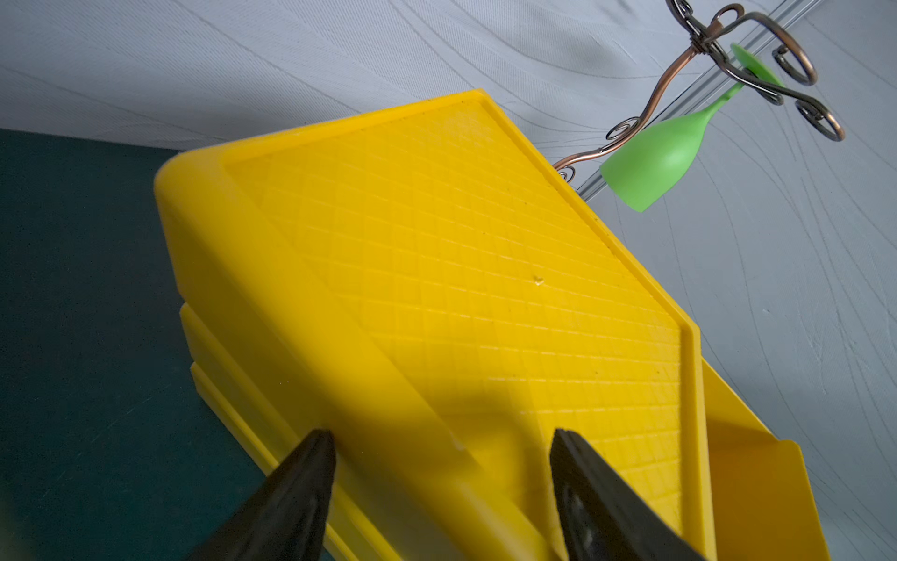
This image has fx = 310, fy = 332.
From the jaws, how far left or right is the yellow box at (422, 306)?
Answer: left by 0.3 inches
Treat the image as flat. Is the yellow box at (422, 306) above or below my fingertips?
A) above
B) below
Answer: A
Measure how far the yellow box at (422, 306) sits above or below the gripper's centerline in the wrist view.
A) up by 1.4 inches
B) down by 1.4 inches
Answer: A
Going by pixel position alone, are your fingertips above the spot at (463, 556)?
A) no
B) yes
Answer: B
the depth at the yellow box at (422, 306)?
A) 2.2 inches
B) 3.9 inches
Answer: B
